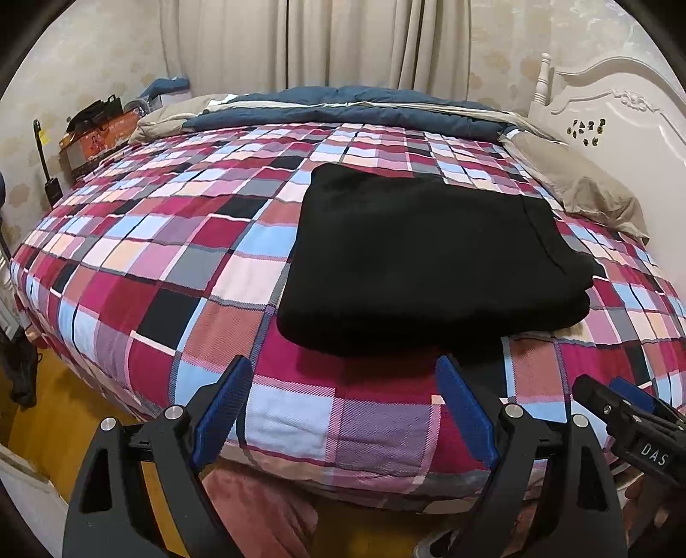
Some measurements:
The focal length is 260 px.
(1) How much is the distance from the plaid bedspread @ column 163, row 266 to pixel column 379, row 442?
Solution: Somewhere around 27.5 centimeters.
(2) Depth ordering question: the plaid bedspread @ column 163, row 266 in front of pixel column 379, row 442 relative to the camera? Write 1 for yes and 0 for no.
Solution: 0
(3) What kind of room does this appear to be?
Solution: It appears to be a bedroom.
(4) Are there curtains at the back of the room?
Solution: Yes, there are.
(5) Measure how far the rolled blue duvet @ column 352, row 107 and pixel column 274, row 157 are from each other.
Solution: 47.7 centimeters
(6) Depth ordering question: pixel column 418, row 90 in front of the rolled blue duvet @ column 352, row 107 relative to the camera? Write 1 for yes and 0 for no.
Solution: 0
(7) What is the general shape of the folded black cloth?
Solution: It is roughly rectangular with rounded corners.
